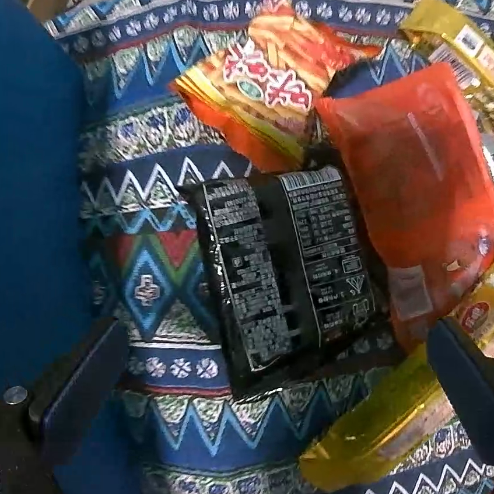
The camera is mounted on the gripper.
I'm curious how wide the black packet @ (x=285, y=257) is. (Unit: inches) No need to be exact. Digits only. 3
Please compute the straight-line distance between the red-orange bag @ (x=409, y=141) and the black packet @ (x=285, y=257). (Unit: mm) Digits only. 84
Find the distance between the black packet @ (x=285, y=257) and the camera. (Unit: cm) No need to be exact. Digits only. 16
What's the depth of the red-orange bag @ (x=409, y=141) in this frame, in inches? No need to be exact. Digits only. 7
